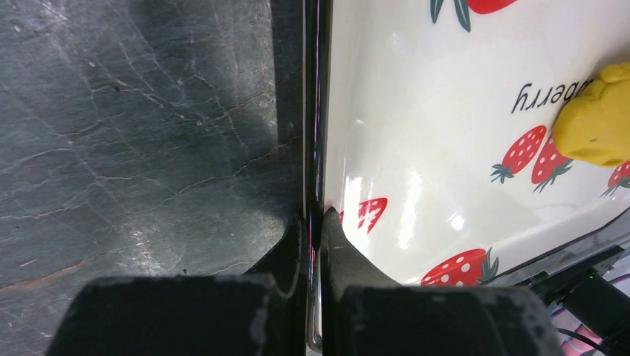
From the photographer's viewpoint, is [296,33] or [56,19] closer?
[56,19]

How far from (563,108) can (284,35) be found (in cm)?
18.0

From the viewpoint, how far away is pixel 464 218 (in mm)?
216

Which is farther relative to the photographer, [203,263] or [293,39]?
[203,263]

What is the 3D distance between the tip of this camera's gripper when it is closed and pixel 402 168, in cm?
5.0

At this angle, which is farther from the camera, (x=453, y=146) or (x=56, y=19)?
(x=453, y=146)

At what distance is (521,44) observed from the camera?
0.483ft

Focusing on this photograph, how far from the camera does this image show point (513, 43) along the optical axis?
0.476 ft

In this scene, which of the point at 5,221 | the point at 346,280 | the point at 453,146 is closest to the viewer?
the point at 346,280

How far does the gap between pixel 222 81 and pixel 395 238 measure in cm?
13.7

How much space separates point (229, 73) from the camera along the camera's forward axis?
0.102 meters

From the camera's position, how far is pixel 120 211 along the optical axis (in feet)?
0.367

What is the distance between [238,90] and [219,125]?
0.046 feet

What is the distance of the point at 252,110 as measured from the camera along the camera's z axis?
0.367 feet

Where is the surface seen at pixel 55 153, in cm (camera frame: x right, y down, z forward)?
(-7.8, -0.8, 9.3)

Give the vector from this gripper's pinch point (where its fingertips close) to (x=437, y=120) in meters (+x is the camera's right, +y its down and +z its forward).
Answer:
(0.058, -0.046, 0.003)

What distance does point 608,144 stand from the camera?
19.6cm

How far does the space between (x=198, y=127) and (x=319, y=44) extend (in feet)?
0.161

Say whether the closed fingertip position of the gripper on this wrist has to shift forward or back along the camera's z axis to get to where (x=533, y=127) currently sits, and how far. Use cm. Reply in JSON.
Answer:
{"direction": "forward", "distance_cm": 4.1}

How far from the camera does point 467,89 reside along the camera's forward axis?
149 mm

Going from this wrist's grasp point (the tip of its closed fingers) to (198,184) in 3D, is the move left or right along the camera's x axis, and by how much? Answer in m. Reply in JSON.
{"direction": "left", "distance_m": 0.043}

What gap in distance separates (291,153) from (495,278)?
273 millimetres

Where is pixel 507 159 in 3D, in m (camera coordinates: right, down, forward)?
(0.115, -0.013, 0.197)

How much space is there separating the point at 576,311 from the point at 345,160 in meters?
0.465

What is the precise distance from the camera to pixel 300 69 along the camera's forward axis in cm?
11.1

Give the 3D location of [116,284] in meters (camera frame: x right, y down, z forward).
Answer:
(-0.021, 0.011, 0.033)

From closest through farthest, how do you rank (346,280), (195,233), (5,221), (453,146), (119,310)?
(119,310) < (346,280) < (5,221) < (195,233) < (453,146)
